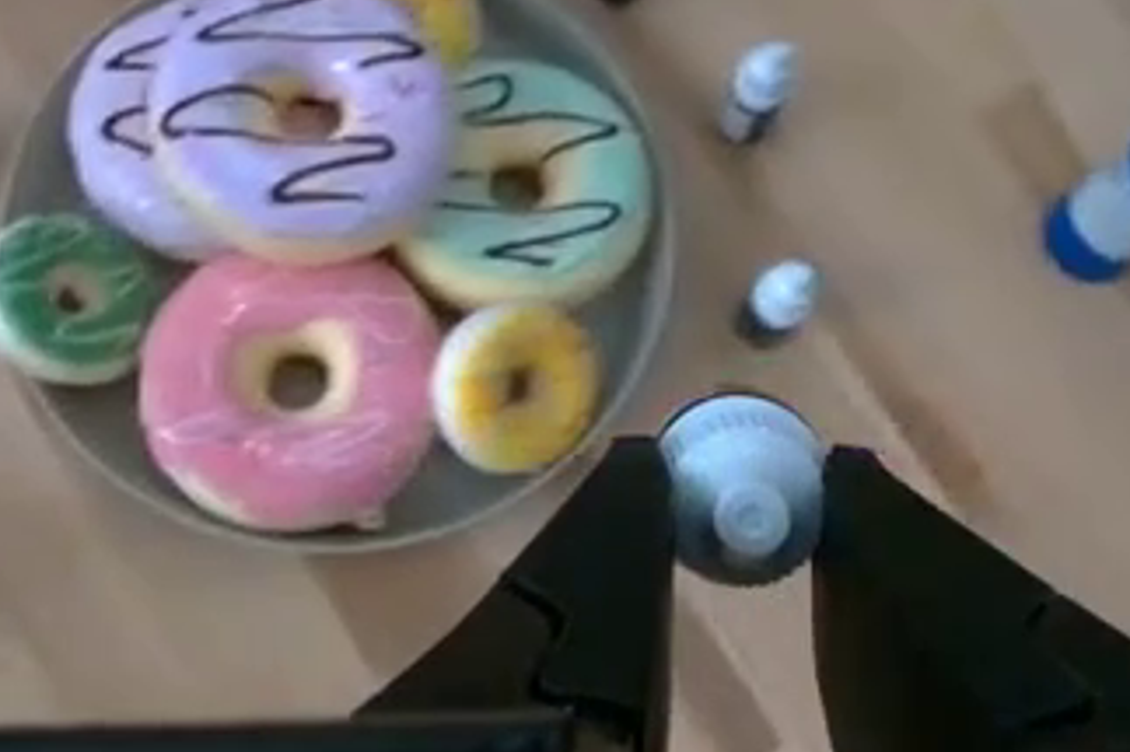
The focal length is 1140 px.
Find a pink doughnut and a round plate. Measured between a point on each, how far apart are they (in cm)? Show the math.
Pink doughnut: pixel (288, 470), depth ≈ 29.8 cm
Round plate: pixel (453, 494), depth ≈ 31.8 cm
Offset in the image plane ≈ 4.1 cm
Depth offset = 31.8 − 29.8 = 2.0 cm
Distance = √(offset in the image plane² + depth offset²) = √(4.1² + 2.0²) = 4.6 cm
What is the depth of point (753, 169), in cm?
38.7
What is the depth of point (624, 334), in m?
0.346
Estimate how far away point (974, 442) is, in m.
0.369
